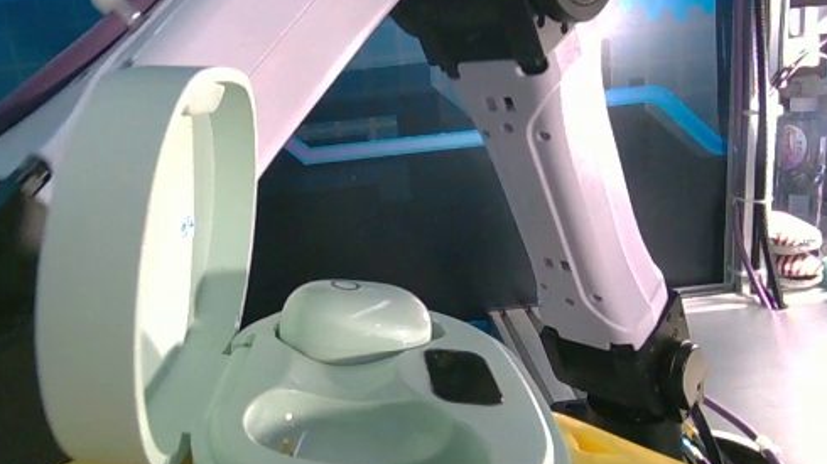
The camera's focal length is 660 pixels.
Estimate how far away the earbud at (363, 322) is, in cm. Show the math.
True size ≈ 2.1 cm
Edges: (281, 322), (431, 322)
Size in the image = 431 − 281 = 150 px
Distance from the camera = focal length × true size ÷ size in the image = 660 × 2.1 ÷ 150 = 9.2 cm
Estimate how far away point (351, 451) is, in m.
0.071
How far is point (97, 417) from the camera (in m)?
0.059
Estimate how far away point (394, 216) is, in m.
0.740
